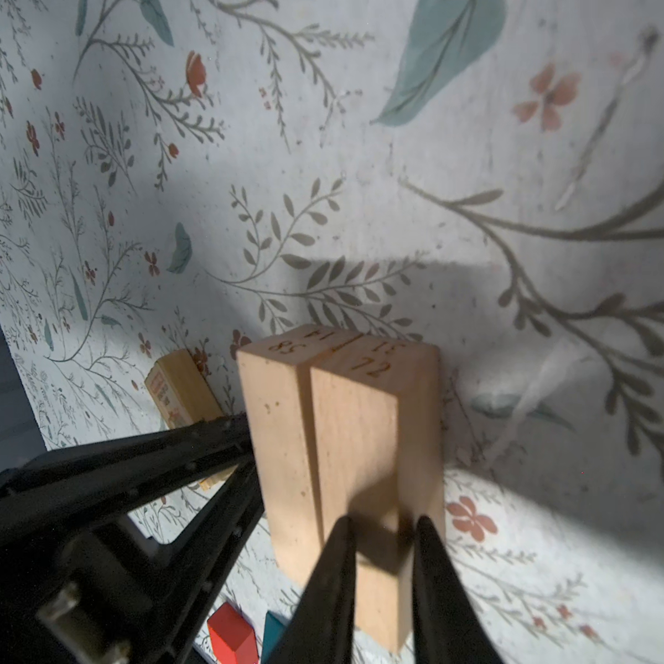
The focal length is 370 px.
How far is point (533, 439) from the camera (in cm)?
9.2
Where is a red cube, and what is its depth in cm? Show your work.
Position in the image: (231, 630)
Edge pixels: (210, 639), (253, 631)
Size in the image = √((253 - 210)² + (639 - 631)²) = 44 px
True size ≈ 2.8 cm
Distance from the camera = focal length × true size / size in the image = 370 × 2.8 / 44 = 23.5 cm
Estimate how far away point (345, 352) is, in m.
0.099
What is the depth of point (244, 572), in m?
0.217
